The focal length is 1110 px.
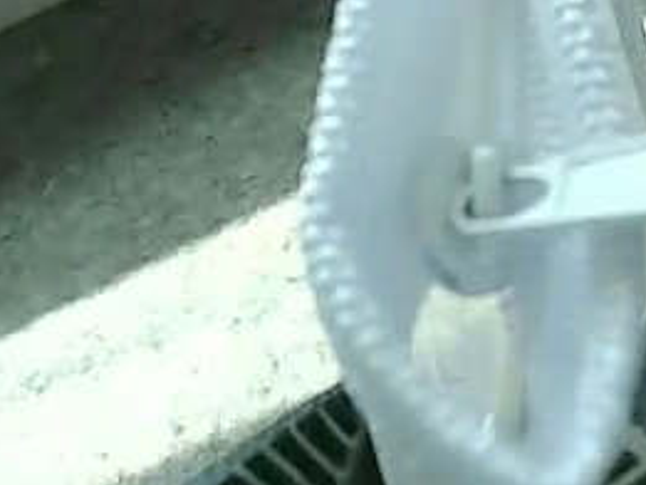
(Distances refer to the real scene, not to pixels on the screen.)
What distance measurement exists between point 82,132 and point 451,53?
1.152 feet

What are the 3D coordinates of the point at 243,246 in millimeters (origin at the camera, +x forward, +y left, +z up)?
(369, 26, -1)

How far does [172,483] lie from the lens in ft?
1.067

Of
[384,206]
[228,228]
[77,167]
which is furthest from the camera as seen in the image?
[77,167]

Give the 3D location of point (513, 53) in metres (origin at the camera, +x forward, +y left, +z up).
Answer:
(0.104, -0.018, 0.018)

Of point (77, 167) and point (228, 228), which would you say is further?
point (77, 167)

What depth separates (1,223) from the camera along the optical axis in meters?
0.421

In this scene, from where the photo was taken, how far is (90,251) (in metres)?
0.395

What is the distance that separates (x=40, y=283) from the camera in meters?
0.394

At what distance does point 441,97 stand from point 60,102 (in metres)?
0.373

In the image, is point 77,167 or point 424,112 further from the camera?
point 77,167

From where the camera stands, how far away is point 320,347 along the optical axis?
1.095 ft

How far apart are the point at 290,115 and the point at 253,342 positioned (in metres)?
0.095

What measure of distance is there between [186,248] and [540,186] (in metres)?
0.288

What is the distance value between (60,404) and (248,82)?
136 millimetres

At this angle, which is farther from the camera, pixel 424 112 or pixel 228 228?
pixel 228 228

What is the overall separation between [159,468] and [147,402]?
0.024 meters

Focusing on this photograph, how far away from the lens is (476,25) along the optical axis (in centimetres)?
10.3

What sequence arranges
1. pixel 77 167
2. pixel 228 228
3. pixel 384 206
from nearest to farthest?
1. pixel 384 206
2. pixel 228 228
3. pixel 77 167

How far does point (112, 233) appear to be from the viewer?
397 mm

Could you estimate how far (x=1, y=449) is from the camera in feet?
1.169

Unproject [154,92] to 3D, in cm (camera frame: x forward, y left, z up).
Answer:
(43.6, 6.4, 5.7)

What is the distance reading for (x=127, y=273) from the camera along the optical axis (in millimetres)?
382
